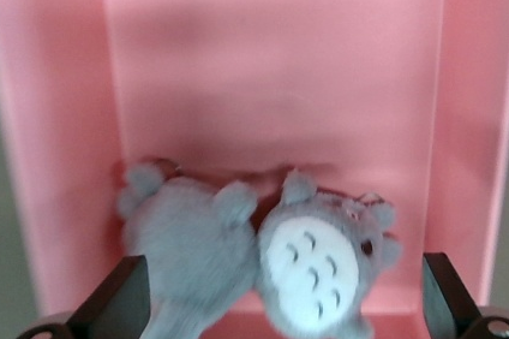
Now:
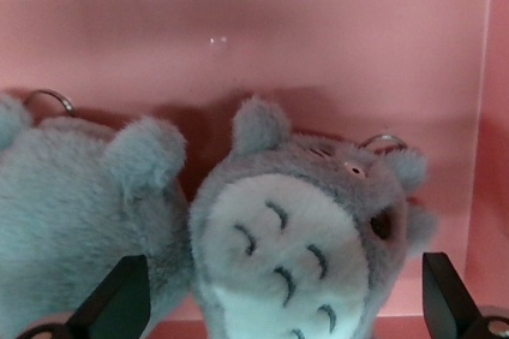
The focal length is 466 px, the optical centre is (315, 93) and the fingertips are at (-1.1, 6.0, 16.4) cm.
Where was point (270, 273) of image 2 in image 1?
[306, 271]
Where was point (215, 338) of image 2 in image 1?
[271, 309]
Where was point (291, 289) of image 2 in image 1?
[317, 281]
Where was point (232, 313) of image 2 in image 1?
[283, 293]
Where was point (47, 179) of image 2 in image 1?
[184, 215]
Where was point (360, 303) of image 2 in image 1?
[353, 291]
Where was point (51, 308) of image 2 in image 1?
[187, 288]
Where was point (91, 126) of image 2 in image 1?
[200, 183]
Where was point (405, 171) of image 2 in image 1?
[382, 216]
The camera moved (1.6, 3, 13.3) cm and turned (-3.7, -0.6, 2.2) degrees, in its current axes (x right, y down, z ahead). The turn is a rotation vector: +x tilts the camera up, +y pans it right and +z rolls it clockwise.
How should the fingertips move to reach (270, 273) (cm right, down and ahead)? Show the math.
Match in image 1: (306, 271)
Lens distortion: small
Without the rotation = (306, 271) rotated by (3.7, 0.6, -2.2) degrees = (317, 237)
Parallax in x = 317 - 270 = 47 px
Pixels from centre = 317 - 315 = 2 px
Depth = (focal length * move right - pixels from centre * move ahead) / parallax = (466 * 1.6 - 2 * 13.3) / 47 = (745.6 - 26.6) / 47 = 719 / 47 = 15.3 cm
Right of the camera = (x - centre x) * depth / focal length = (270 - 315) * 15.3 / 466 = -1.5 cm
Down from the camera = (y - centre y) * depth / focal length = (273 - 93) * 15.3 / 466 = 5.9 cm
From the fingertips = (right, down, depth) - fingertips = (-1.5, 5.9, 15.3) - (-1.1, 6.0, 16.4) = (-0.4, -0.1, -1.1) cm
Between the fingers? yes
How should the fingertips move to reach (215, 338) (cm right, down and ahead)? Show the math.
Match in image 1: (271, 309)
Lens distortion: small
Without the rotation = (271, 309) rotated by (3.7, 0.6, -2.2) degrees = (285, 275)
Parallax in x = 285 - 215 = 70 px
Pixels from centre = 285 - 315 = -30 px
Depth = (focal length * move right - pixels from centre * move ahead) / parallax = (466 * 1.6 - (-30) * 13.3) / 70 = (745.6 - (-399)) / 70 = 1144.6 / 70 = 16.4 cm
Right of the camera = (x - centre x) * depth / focal length = (215 - 315) * 16.4 / 466 = -3.5 cm
Down from the camera = (y - centre y) * depth / focal length = (338 - 93) * 16.4 / 466 = 8.6 cm
From the fingertips = (right, down, depth) - fingertips = (-3.5, 8.6, 16.4) - (-1.1, 6.0, 16.4) = (-2.4, 2.6, 0.0) cm
Between the fingers? no
